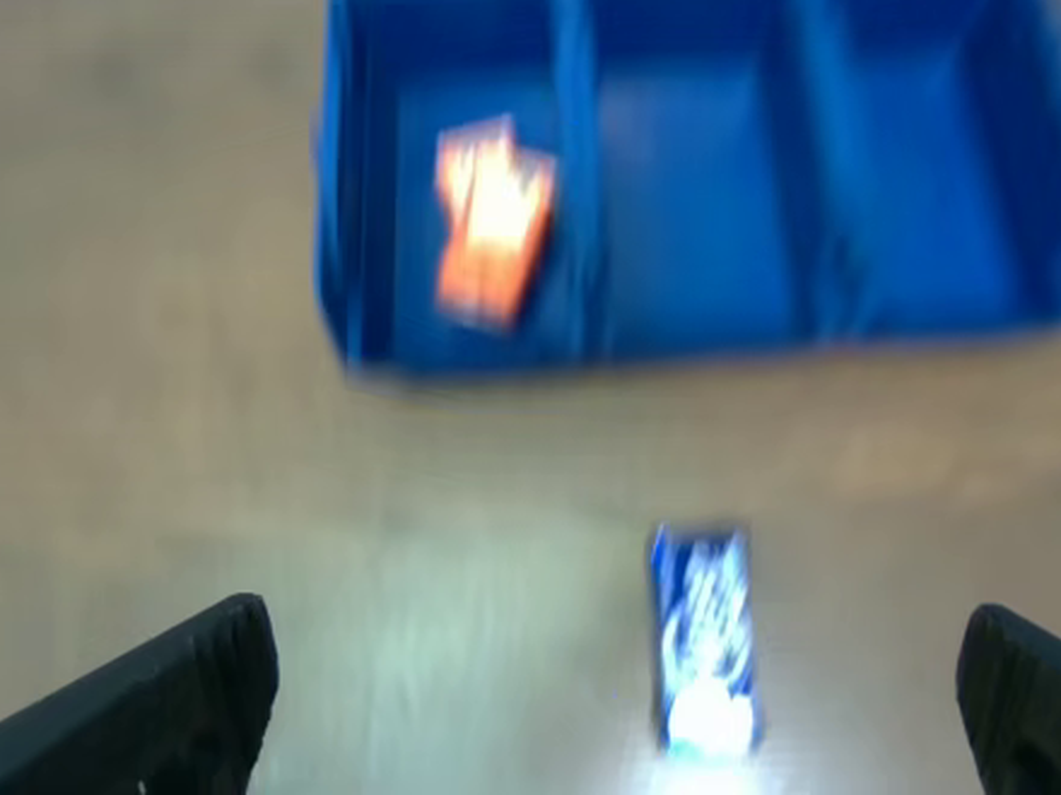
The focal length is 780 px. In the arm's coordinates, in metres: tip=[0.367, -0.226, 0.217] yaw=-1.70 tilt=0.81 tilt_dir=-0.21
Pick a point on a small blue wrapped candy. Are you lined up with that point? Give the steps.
Small blue wrapped candy: pixel (705, 646)
Where the gripper would land, going straight down: (589, 641)
Offset right in the picture ≈ 0.042 m
Offset up in the picture ≈ -0.001 m
Picture right, in the arm's axes = (cos(yaw), sin(yaw)) = (cos(-1.70), sin(-1.70)) = (-0.129, -0.992)
Picture up, in the arm's axes = (-sin(yaw), cos(yaw)) = (0.992, -0.129)
Move = offset right × picture right + offset up × picture up = 0.042 × (-0.129, -0.992) + (-0.001) × (0.992, -0.129) = (-0.006, -0.042) m
New position = tip + move = (0.367, -0.226) + (-0.006, -0.042) = (0.361, -0.268) m
Distance to move = √((-0.006)² + (-0.042)²) = 0.042 m
Lined up (within 0.02 m)? 0.042 ≥ 0.02, so no
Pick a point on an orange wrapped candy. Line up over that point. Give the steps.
Orange wrapped candy: pixel (490, 222)
Where the gripper would land, going straight down: (589, 641)
Offset right in the picture ≈ -0.046 m
Offset up in the picture ≈ 0.160 m
Picture right, in the arm's axes = (cos(yaw), sin(yaw)) = (cos(-1.70), sin(-1.70)) = (-0.129, -0.992)
Picture up, in the arm's axes = (-sin(yaw), cos(yaw)) = (0.992, -0.129)
Move = offset right × picture right + offset up × picture up = -0.046 × (-0.129, -0.992) + 0.160 × (0.992, -0.129) = (0.165, 0.025) m
New position = tip + move = (0.367, -0.226) + (0.165, 0.025) = (0.532, -0.201) m
Distance to move = √(0.165² + 0.025²) = 0.167 m
Lined up before the move (within 0.02 m)? 0.167 ≥ 0.02, so no
